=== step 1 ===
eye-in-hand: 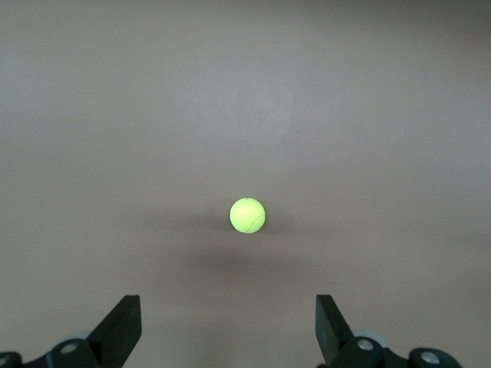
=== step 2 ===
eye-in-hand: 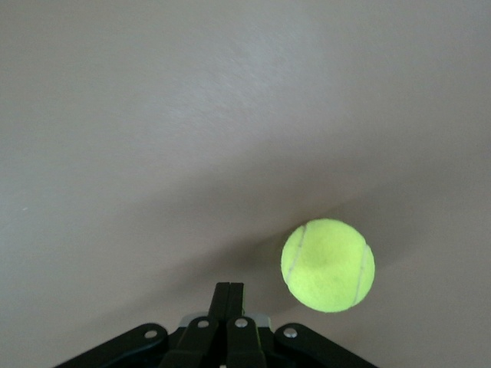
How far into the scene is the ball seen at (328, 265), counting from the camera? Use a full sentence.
The ball seen at (328, 265) lies at roughly 19.2 cm from the camera.
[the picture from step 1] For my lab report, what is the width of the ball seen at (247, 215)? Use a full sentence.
The ball seen at (247, 215) is roughly 6.6 cm across.
